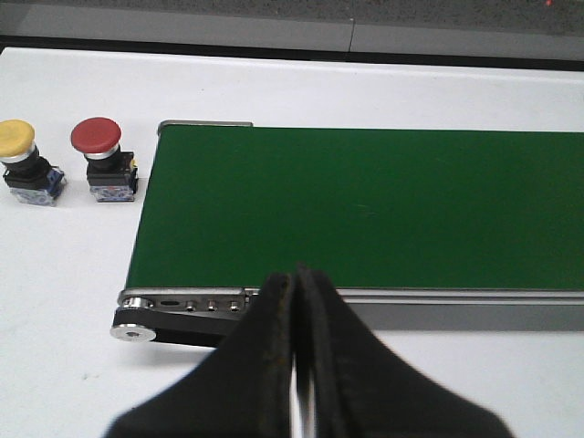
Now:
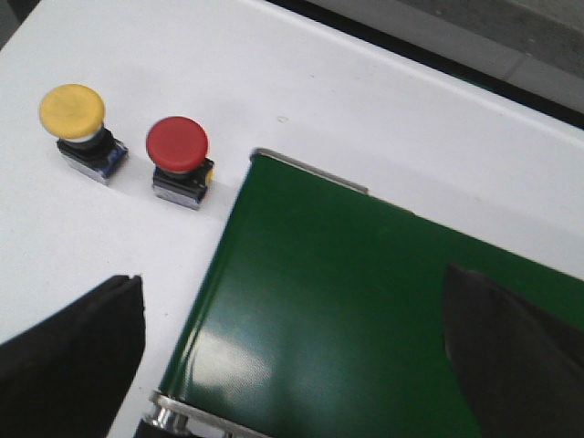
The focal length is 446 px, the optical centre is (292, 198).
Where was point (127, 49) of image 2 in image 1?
[48, 114]
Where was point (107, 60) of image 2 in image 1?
[33, 125]
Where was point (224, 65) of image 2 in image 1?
[129, 102]
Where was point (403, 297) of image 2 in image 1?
[300, 180]
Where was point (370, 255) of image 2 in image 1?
[267, 162]
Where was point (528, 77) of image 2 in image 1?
[362, 39]
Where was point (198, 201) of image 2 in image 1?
[131, 190]
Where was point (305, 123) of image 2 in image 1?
[205, 120]
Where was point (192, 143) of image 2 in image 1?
[106, 130]
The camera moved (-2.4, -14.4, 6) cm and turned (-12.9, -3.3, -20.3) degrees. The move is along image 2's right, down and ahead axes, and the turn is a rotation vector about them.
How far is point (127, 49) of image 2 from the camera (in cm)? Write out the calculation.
Same point in image 1: (48, 114)
Lens distortion: small
Without the rotation = (48, 114) rotated by (12.9, 3.3, 20.3) degrees = (124, -74)
Disparity in y = -74 − 49 = -123 px
Pixels from centre = -74 − 198 = -272 px
Depth = (focal length × move down − pixels from centre × move ahead) ÷ disparity = (446 × (-14.4) − (-272) × 6) ÷ (-123) = (-6422.4 − (-1632)) ÷ (-123) = -4790.4 ÷ (-123) = 38.9 cm
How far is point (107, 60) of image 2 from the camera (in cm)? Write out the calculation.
Same point in image 1: (33, 125)
Lens distortion: small
Without the rotation = (33, 125) rotated by (12.9, 3.3, 20.3) degrees = (106, -67)
Disparity in y = -67 − 60 = -127 px
Pixels from centre = -67 − 198 = -265 px
Depth = (focal length × move down − pixels from centre × move ahead) ÷ disparity = (446 × (-14.4) − (-265) × 6) ÷ (-127) = (-6422.4 − (-1590)) ÷ (-127) = -4832.4 ÷ (-127) = 38.1 cm
